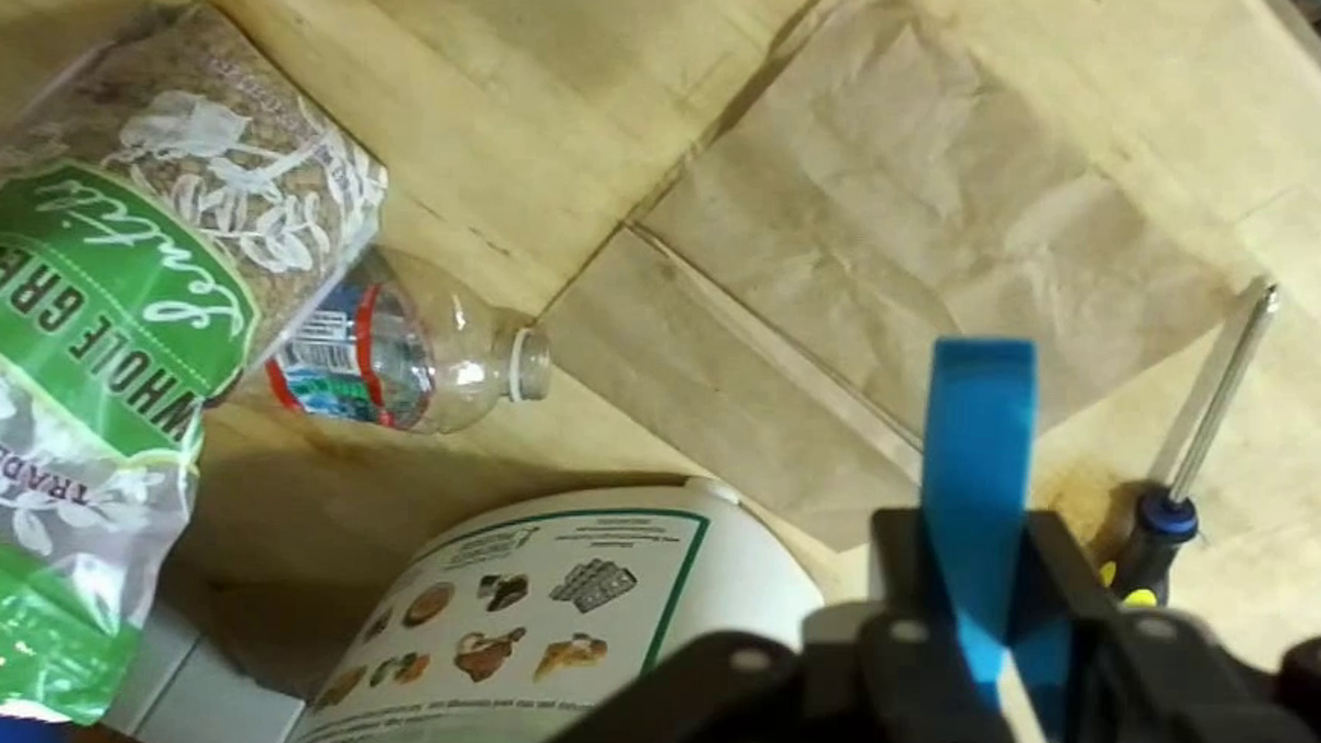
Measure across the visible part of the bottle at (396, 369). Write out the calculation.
Real span ≈ 6.1 cm
Edge pixels: (385, 429), (417, 260)
Apparent span = √((417 - 385)² + (429 - 260)²) = 172 px
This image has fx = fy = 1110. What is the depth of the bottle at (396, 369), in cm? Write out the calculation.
Depth = focal length × real span / apparent span = 1110 × 6.1 / 172 = 39.4 cm
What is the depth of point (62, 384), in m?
0.270
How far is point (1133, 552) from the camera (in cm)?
41.9
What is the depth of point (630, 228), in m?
0.374
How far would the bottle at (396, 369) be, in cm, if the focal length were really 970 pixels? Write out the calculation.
Depth = focal length × real span / apparent span = 970 × 6.1 / 172 = 34.4 cm
